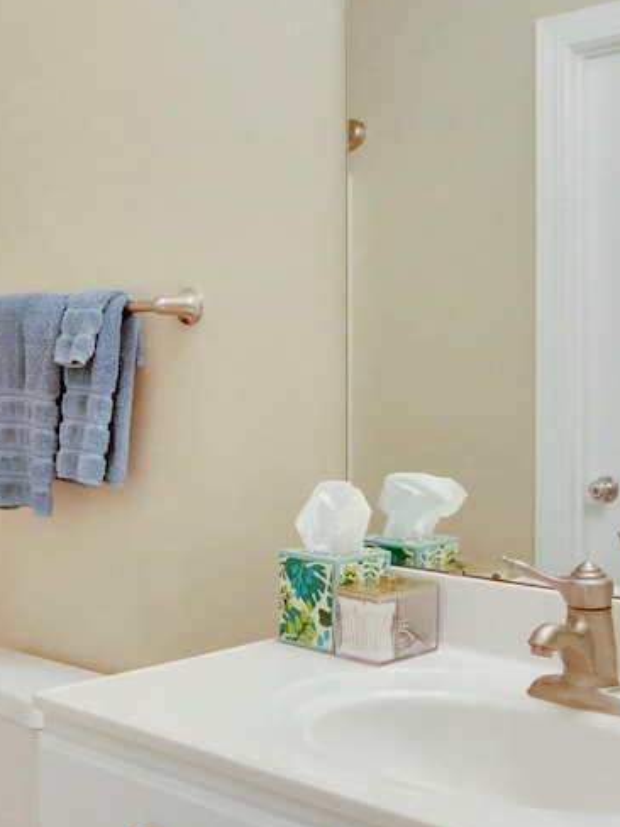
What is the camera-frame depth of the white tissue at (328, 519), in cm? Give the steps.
Edges: (333, 480), (334, 557)
Real size across the view ≈ 10.2 cm
Size in the image = √((334 - 333)² + (557 - 480)²) = 77 px
Focal length ≈ 1160 px
Depth = focal length · real size / size in the image = 1160 · 10.2 / 77 = 153.7 cm
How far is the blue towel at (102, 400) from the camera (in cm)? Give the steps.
Edges: (97, 291), (97, 487)
Real size across the view ≈ 31.5 cm
Size in the image = 487 - 291 = 196 px
Depth = focal length · real size / size in the image = 1160 · 31.5 / 196 = 186.4 cm
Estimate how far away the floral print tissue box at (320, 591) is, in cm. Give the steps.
Edges: (278, 568), (389, 568)
Real size across the view ≈ 14.3 cm
Size in the image = 389 - 278 = 111 px
Depth = focal length · real size / size in the image = 1160 · 14.3 / 111 = 149.4 cm
